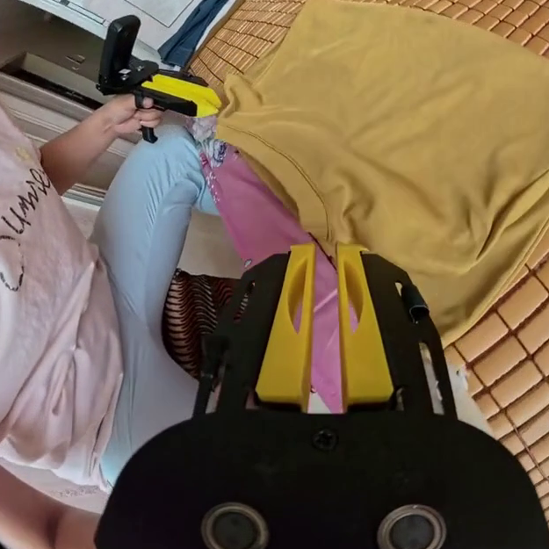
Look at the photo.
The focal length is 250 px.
**Question:** The yellow short sleeve shirt at 430,123 is less than 23 cm from camera, true? Return a boolean.
**Answer:** true

**Question:** Which one is closer up, point 183,285 or point 365,71? Use a full sentence.
**Answer:** Point 183,285 and point 365,71 differ in depth, and the closer of them is point 365,71.

**Question:** what is distance between the yellow short sleeve shirt at 430,123 and point 175,300
Use a full sentence.
**Answer:** From the yellow short sleeve shirt at 430,123 to point 175,300 it is 43.5 cm.

**Question:** Where along the depth axis is point 246,128, counting from the camera? Use a full sentence.
**Answer:** Point 246,128 is at a depth of 28.2 cm.

